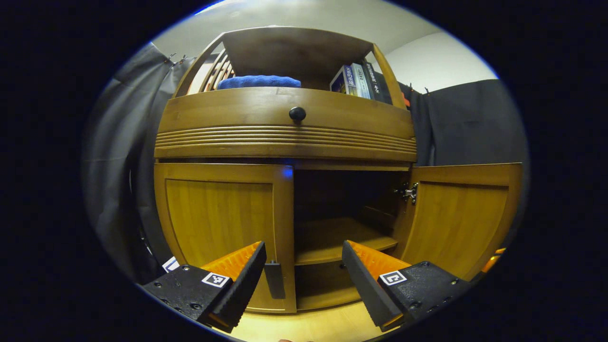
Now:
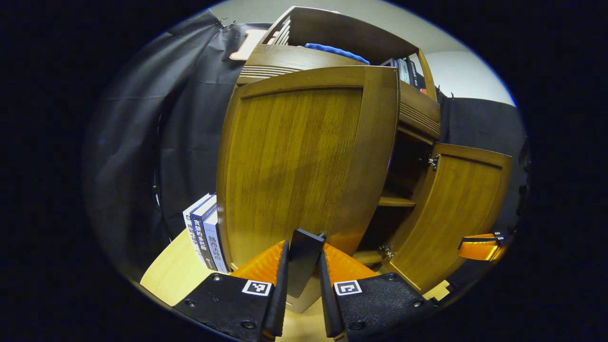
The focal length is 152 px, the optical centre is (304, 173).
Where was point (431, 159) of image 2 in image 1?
[409, 190]
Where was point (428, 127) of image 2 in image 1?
[397, 151]
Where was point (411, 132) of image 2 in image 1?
[370, 166]
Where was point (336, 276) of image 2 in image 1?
on the gripper
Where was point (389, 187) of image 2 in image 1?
[368, 223]
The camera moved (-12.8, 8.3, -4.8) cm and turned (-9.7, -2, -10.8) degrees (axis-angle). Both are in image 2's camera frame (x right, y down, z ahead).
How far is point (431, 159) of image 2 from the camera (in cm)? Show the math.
In image 1: (409, 190)
Lens distortion: too large to triangulate
Depth ≈ 30.9 cm
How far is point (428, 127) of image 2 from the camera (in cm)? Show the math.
In image 1: (397, 151)
Lens distortion: too large to triangulate
Depth ≈ 28.4 cm
